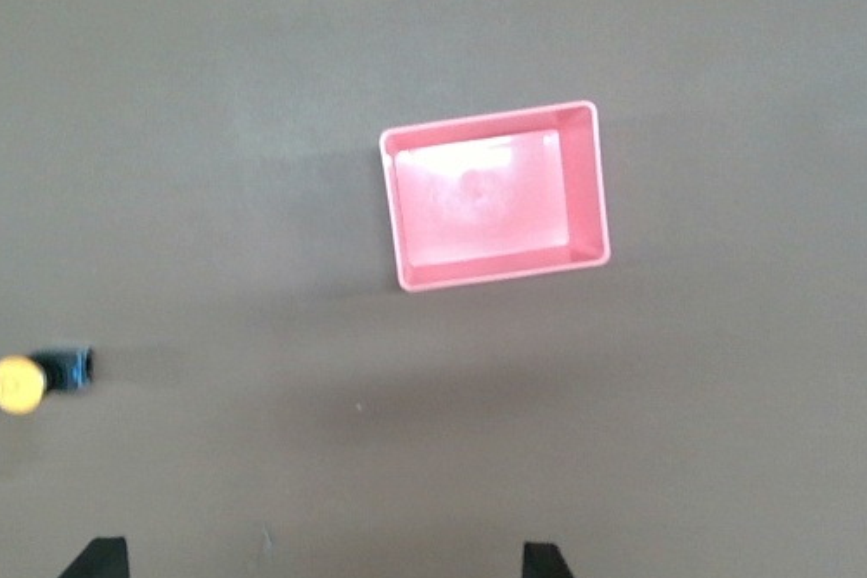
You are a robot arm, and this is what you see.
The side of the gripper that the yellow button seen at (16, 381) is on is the left.
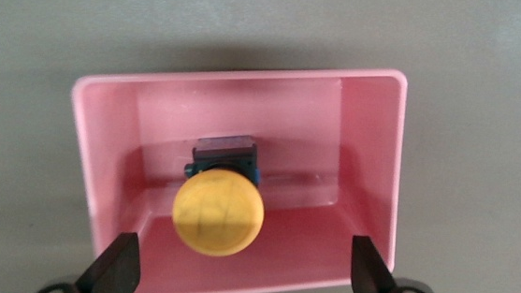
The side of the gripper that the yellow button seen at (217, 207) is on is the left.
